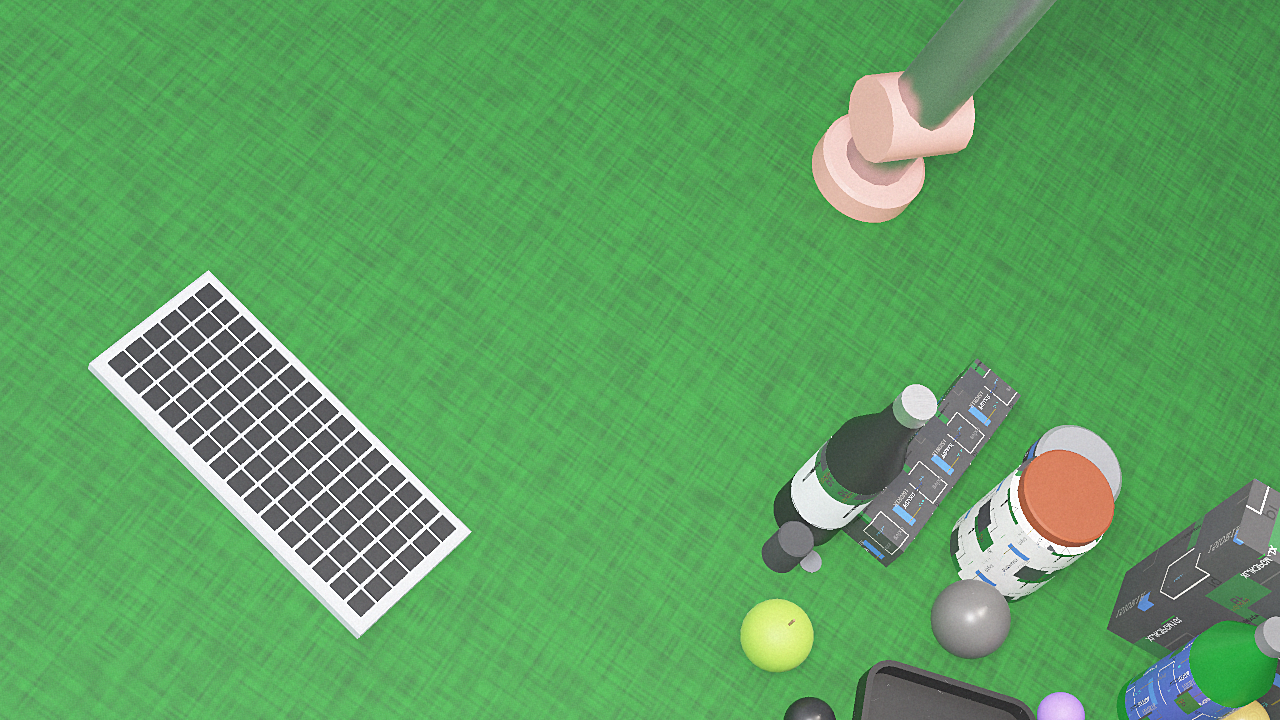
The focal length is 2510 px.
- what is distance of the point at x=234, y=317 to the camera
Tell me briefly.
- Estimated at 6.6 ft.
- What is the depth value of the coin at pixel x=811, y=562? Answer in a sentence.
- The depth is 6.9 ft.
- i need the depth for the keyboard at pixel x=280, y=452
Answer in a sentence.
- I'd say 6.5 ft.
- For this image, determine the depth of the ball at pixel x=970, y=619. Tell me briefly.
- 6.8 ft or so.
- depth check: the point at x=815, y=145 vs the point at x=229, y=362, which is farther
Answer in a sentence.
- I think the point at x=815, y=145.
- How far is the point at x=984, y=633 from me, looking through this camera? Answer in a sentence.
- It's 6.8 ft away.
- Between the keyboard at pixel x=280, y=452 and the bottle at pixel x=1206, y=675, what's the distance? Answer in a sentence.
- They're about 2.5 ft apart.
